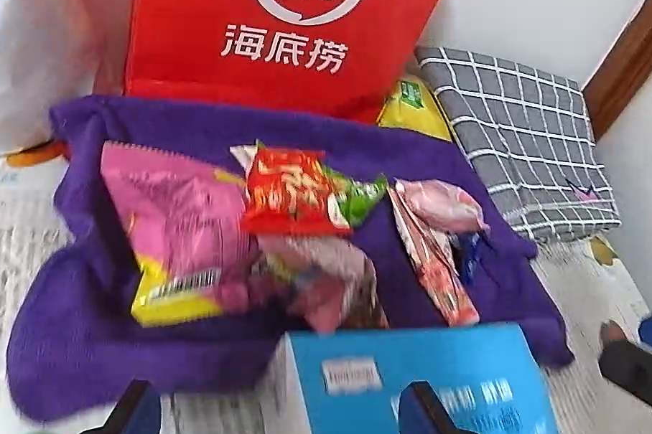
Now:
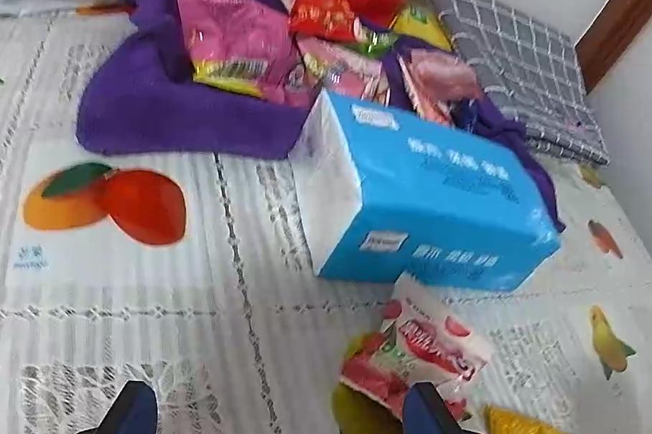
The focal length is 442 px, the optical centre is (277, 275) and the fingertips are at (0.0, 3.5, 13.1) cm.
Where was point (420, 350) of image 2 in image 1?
out of view
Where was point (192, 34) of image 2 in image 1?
[130, 218]
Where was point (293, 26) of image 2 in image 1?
[248, 219]
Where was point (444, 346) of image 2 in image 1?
out of view
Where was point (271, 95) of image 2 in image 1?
[231, 300]
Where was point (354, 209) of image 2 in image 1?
out of view
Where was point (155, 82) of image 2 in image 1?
[82, 342]
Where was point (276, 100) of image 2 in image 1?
[237, 307]
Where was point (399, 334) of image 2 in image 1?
out of view
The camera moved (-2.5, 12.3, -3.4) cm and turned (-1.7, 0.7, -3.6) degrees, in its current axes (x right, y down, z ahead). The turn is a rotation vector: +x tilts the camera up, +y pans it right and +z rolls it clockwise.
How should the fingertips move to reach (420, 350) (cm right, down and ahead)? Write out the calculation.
Same point in image 1: out of view, so can't triangulate
Estimated depth ~ 19.7 cm
Right of the camera ~ 6.7 cm
Down from the camera ~ 3.5 cm
Offset = (right, down, depth) - fingertips = (6.7, 3.5, 19.7) - (0.0, 3.5, 13.1) = (6.7, 0.0, 6.6) cm
Is that point where the fingertips would close? no
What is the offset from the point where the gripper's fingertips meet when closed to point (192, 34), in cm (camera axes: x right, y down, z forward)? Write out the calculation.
Same point in image 1: (130, 218)
Lens distortion: too large to triangulate
Estimated depth ~ 27.2 cm
Right of the camera ~ -6.0 cm
Down from the camera ~ -16.9 cm
Offset = (right, down, depth) - fingertips = (-6.0, -16.9, 27.2) - (0.0, 3.5, 13.1) = (-6.0, -20.4, 14.1) cm
Is that point where the fingertips would close? no
